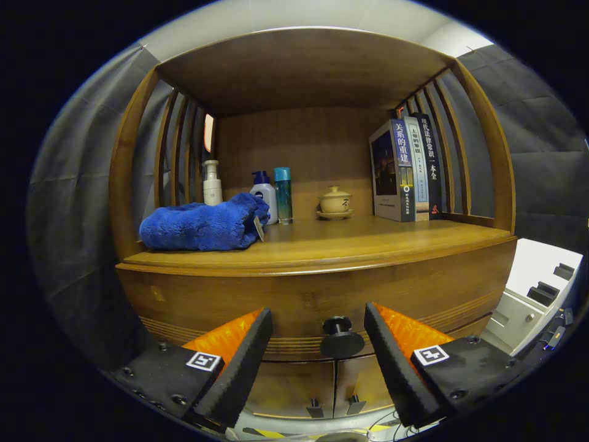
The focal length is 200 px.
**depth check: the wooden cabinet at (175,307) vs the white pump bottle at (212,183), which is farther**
white pump bottle

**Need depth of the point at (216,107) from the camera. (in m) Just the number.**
0.437

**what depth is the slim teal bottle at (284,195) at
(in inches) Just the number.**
17.9

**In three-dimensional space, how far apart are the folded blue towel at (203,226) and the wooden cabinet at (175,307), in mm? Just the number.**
123

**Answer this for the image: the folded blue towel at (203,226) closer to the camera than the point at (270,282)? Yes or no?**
no

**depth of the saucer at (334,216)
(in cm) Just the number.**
44.9

